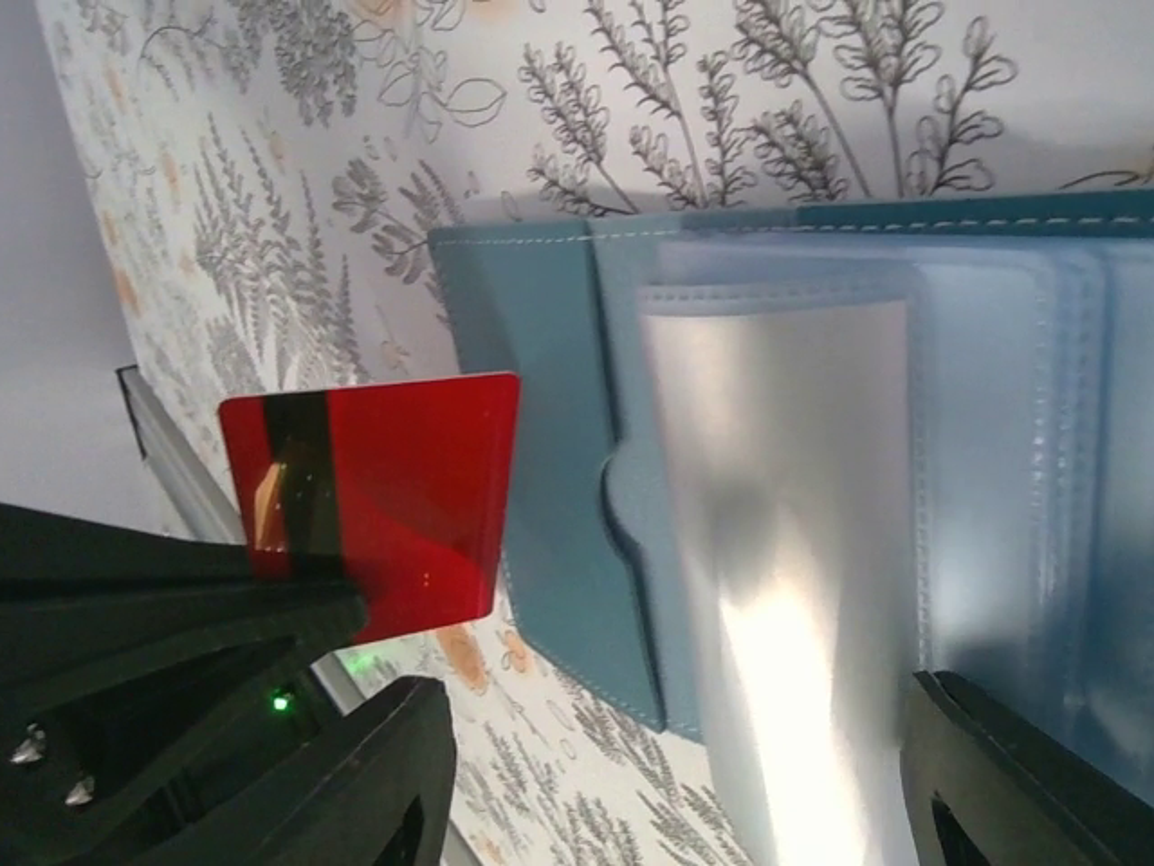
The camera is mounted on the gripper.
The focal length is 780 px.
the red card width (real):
0.052m.
